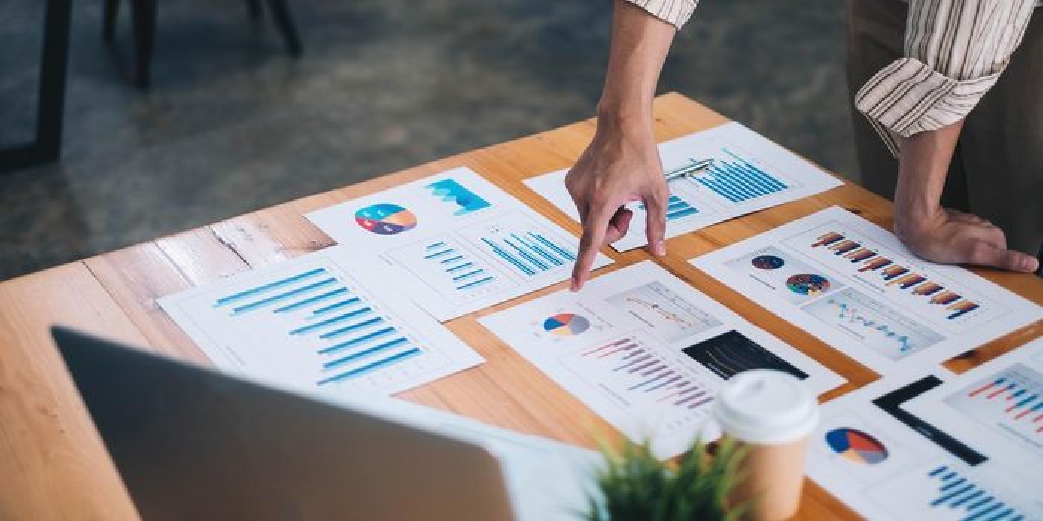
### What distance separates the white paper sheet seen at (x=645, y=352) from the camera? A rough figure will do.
It's about 5 ft away.

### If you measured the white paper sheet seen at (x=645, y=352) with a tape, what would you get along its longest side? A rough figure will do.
I'd guess 1 ft.

